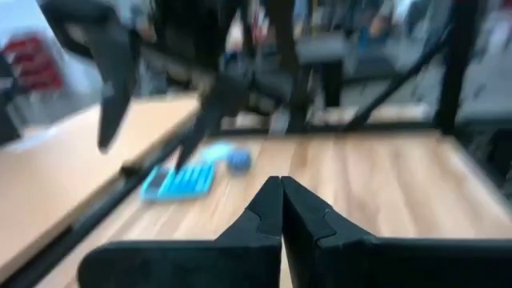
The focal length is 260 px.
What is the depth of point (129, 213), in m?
0.541
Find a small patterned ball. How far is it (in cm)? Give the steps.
Location: (238, 157)
Endpoints: (238, 149), (238, 174)
Size in the image = 174 - 149 = 25 px
Real size ≈ 6.1 cm
Depth = focal length × real size / size in the image = 260 × 6.1 / 25 = 63.4 cm
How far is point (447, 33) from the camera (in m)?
0.527
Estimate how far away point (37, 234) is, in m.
0.499
